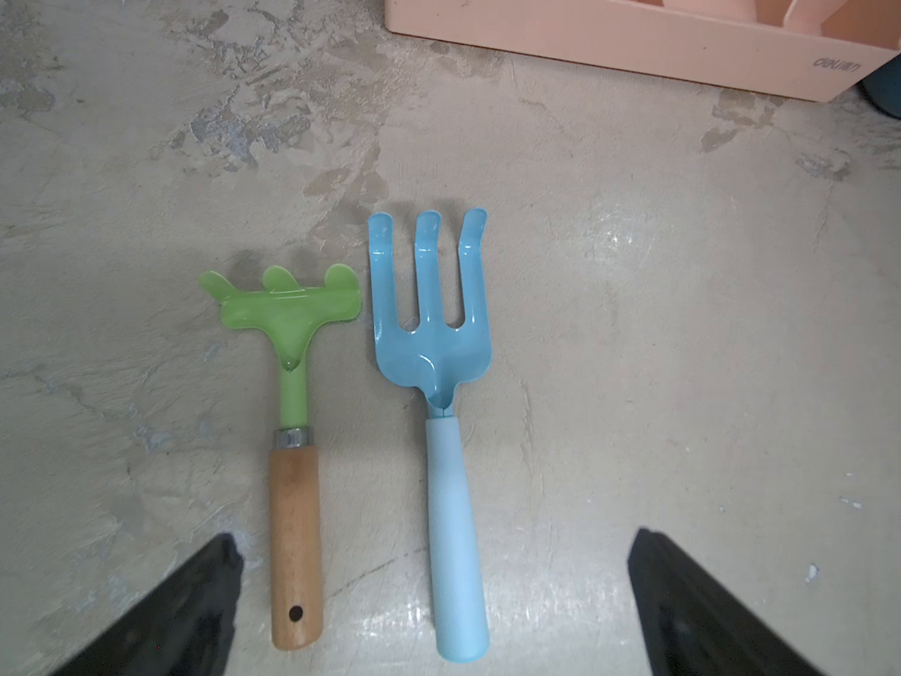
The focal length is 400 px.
> In 'from the camera, the blue rake located at (445, 415) is on the ___ of the green rake located at (293, 453)', which option is correct, right or left?
Right
> If the next step is grabbing the green rake located at (293, 453), which way, left or right in the camera image, should the gripper head?
Left
